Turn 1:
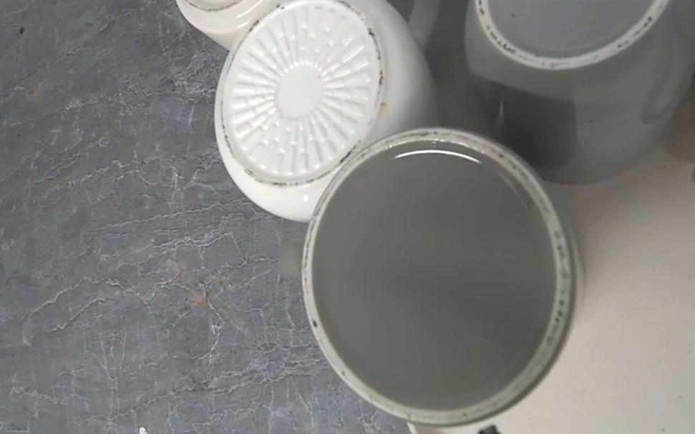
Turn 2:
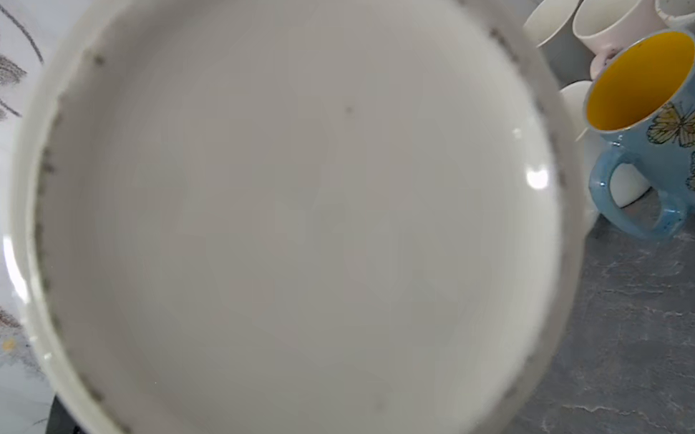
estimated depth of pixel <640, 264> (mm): 415
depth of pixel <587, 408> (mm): 393
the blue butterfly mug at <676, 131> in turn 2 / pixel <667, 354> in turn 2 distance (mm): 150
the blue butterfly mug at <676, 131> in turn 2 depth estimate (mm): 331
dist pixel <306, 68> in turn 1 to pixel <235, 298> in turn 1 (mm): 162
